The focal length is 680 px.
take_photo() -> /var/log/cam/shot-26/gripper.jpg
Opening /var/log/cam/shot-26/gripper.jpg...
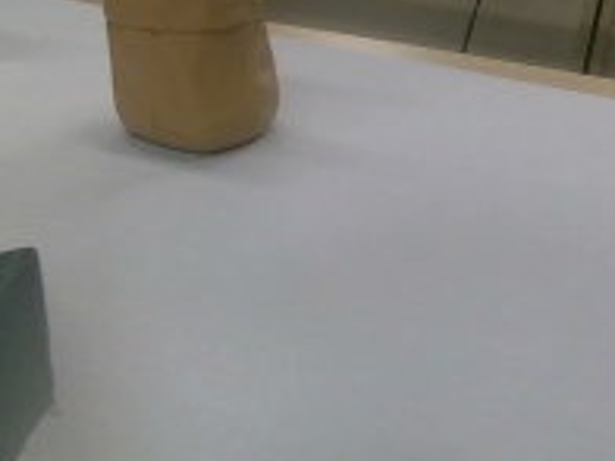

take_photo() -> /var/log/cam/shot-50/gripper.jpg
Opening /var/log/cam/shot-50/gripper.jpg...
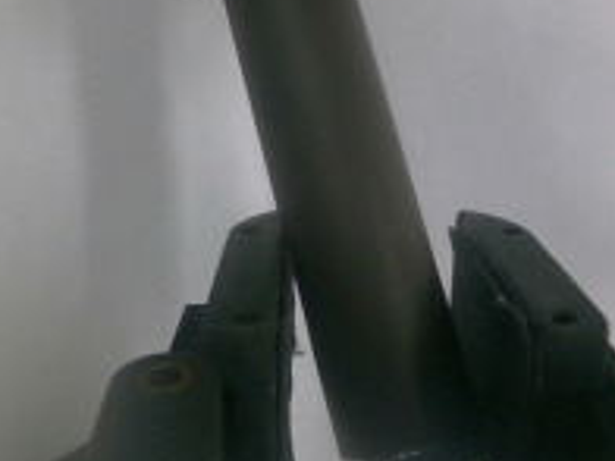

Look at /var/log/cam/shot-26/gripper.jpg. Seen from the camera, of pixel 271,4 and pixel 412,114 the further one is pixel 271,4.
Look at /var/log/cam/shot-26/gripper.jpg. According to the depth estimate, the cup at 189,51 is 30.7 cm from the camera.
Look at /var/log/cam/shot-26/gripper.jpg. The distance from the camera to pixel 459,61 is 52.2 cm.
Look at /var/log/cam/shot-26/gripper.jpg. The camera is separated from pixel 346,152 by 33.6 cm.
